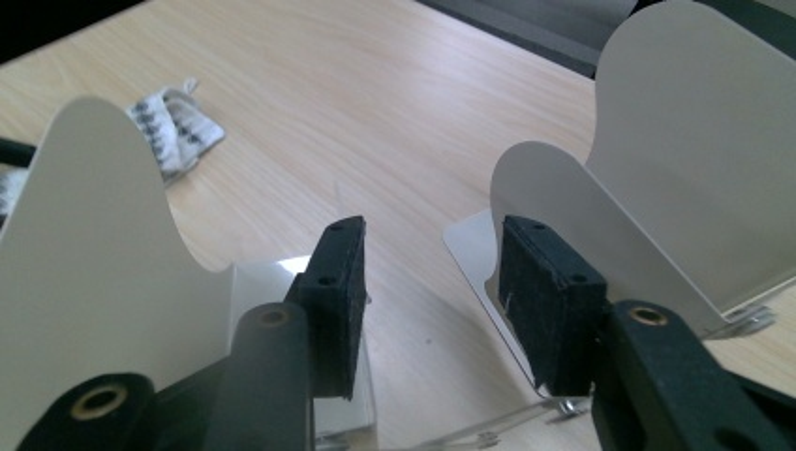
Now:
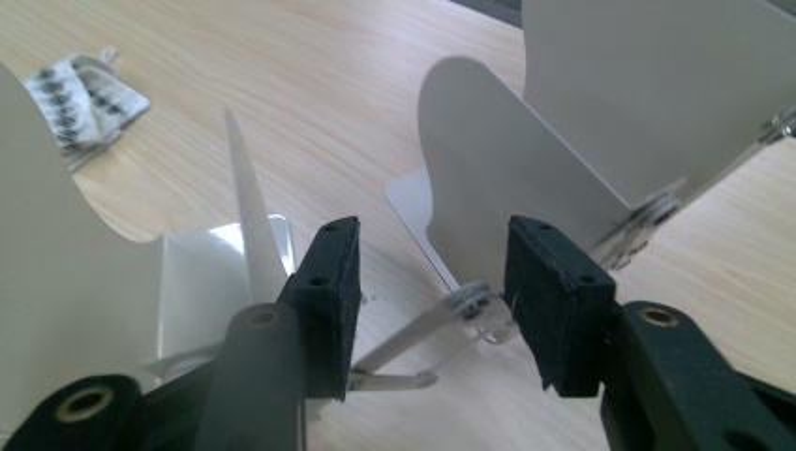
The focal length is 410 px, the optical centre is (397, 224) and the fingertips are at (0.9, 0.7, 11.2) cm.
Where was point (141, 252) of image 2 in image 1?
[213, 278]
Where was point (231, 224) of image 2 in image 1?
[295, 257]
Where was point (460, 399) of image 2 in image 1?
out of view
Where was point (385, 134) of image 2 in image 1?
[445, 176]
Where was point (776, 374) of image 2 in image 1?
out of view
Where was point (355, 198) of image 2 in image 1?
[414, 239]
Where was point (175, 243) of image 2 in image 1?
[243, 272]
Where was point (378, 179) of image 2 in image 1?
[436, 222]
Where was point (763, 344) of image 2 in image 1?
out of view
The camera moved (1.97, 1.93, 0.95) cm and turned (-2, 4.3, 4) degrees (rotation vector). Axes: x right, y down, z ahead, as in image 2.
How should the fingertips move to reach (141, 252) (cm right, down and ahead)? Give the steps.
In image 1: (213, 278)
Lens distortion: small
Corrected for the turn = (213, 278) rotated by (2, -4.3, -4) degrees = (180, 279)
Parallax in x = 180 - 141 = 39 px
Pixels from centre = 180 - 397 = -217 px
Depth = (focal length · move right - pixels from centre · move ahead) / parallax = (410 · 1.97 - (-217) · 0.95) / 39 = (807.7 - (-206.15)) / 39 = 1013.85 / 39 = 26.0 cm
Right of the camera = (x - centre x) · depth / focal length = (141 - 397) · 26.0 / 410 = -16.2 cm
Down from the camera = (y - centre y) · depth / focal length = (252 - 224) · 26.0 / 410 = 1.8 cm
Offset = (right, down, depth) - fingertips = (-16.2, 1.8, 26.0) - (0.9, 0.7, 11.2) = (-17.1, 1.1, 14.8) cm
Between the fingers? no
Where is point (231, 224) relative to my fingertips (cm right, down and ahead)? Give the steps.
In image 1: (295, 257)
Lens distortion: small
Corrected for the turn = (295, 257) rotated by (2, -4.3, -4) degrees = (264, 251)
Parallax in x = 264 - 231 = 33 px
Pixels from centre = 264 - 397 = -133 px
Depth = (focal length · move right - pixels from centre · move ahead) / parallax = (410 · 1.97 - (-133) · 0.95) / 33 = (807.7 - (-126.35)) / 33 = 934.05 / 33 = 28.3 cm
Right of the camera = (x - centre x) · depth / focal length = (231 - 397) · 28.3 / 410 = -11.5 cm
Down from the camera = (y - centre y) · depth / focal length = (224 - 224) · 28.3 / 410 = 0.0 cm
Offset = (right, down, depth) - fingertips = (-11.5, 0.0, 28.3) - (0.9, 0.7, 11.2) = (-12.4, -0.7, 17.1) cm
Between the fingers? no
